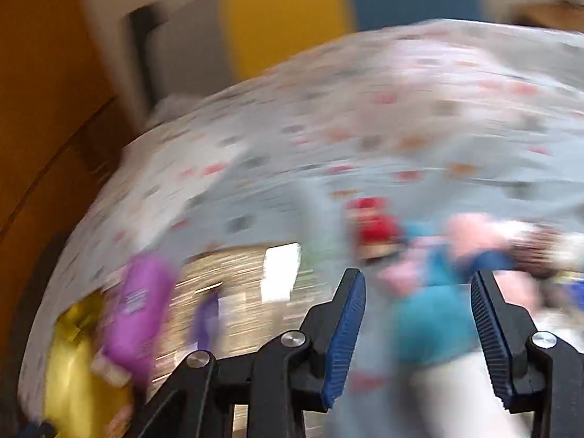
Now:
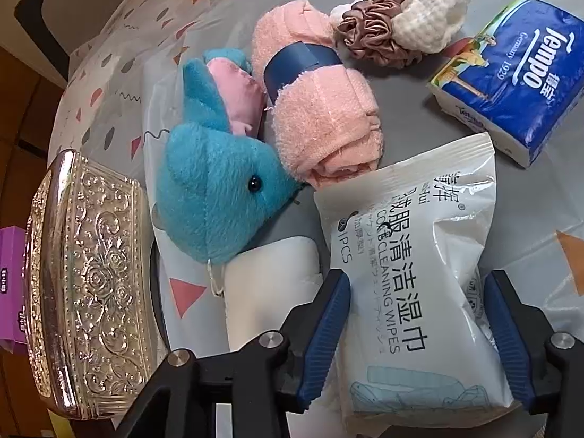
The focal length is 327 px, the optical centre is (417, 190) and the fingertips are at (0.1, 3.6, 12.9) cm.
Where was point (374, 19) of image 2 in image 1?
[534, 249]
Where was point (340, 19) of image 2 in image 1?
[511, 239]
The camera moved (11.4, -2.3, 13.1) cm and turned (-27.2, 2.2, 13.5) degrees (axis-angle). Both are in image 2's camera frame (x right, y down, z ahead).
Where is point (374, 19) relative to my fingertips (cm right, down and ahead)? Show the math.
Same point in image 1: (534, 249)
Lens distortion: too large to triangulate
Depth ≈ 14.1 cm
Right of the camera ≈ -2.1 cm
Down from the camera ≈ -8.2 cm
From the fingertips = (right, down, depth) - fingertips = (-2.1, -8.2, 14.1) - (0.1, 3.6, 12.9) = (-2.2, -11.8, 1.2) cm
Between the fingers? no
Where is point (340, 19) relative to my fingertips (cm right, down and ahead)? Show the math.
Same point in image 1: (511, 239)
Lens distortion: too large to triangulate
Depth ≈ 16.7 cm
Right of the camera ≈ -4.5 cm
Down from the camera ≈ -9.9 cm
From the fingertips = (right, down, depth) - fingertips = (-4.5, -9.9, 16.7) - (0.1, 3.6, 12.9) = (-4.6, -13.5, 3.8) cm
Between the fingers? no
